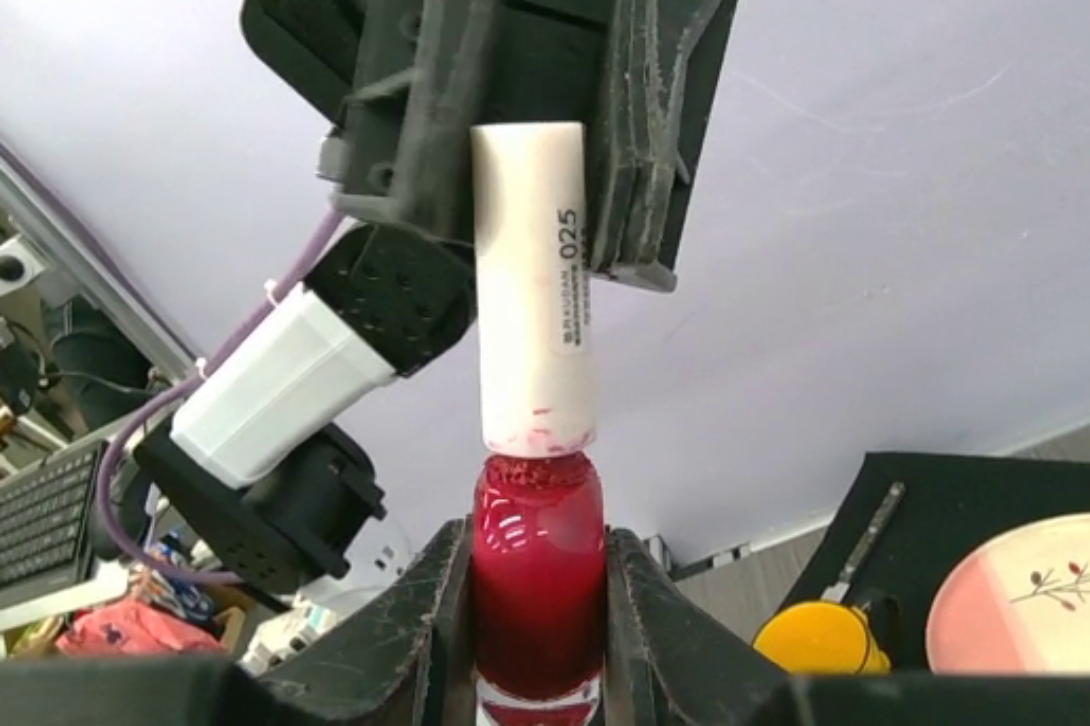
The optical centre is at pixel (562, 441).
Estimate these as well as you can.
### Please state where the small red polish bottle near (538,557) is relative to the camera as three numbers (x, y, z) in cm, using axes x right, y down, z forward.
(-0.3, 1.6, 11.6)

